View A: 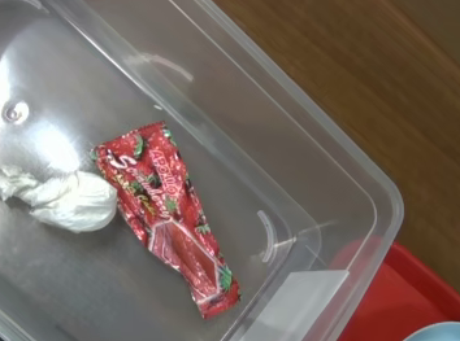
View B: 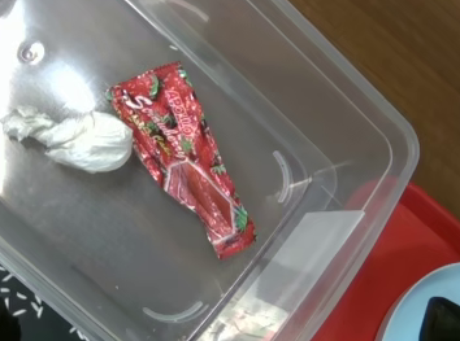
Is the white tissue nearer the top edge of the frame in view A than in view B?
No
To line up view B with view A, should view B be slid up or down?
Down
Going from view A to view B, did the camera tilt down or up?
Down
